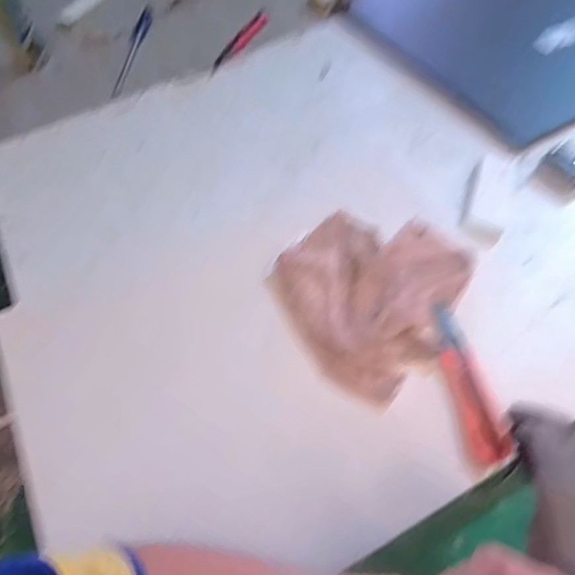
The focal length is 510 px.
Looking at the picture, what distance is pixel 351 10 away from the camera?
1.053 m

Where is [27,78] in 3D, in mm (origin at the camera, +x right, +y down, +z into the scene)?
(-508, -407, 998)

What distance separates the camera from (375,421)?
0.544 metres

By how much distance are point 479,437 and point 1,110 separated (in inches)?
39.27

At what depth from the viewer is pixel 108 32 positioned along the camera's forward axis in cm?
105.8

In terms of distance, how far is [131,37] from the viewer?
3.392 feet

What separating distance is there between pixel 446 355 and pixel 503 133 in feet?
1.420

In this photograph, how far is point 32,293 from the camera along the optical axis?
673mm

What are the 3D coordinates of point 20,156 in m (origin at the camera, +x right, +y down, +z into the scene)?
(-0.436, -0.213, 0.836)

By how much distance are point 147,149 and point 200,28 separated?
0.370m

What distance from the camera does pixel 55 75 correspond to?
1.037m

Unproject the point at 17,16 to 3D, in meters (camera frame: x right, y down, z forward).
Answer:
(-0.496, -0.498, 0.939)

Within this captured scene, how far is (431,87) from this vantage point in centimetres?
88.5

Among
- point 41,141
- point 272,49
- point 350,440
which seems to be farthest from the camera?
point 272,49

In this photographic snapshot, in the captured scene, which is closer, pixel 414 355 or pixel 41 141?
pixel 414 355

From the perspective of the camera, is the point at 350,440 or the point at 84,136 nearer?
the point at 350,440

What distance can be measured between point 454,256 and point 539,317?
132mm

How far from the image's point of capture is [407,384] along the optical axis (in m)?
0.560

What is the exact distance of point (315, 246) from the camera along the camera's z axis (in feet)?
2.212

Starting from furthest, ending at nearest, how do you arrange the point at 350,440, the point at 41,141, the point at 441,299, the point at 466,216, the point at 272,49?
the point at 272,49 → the point at 41,141 → the point at 466,216 → the point at 441,299 → the point at 350,440

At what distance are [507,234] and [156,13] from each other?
0.840 metres

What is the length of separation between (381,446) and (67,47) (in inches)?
38.66
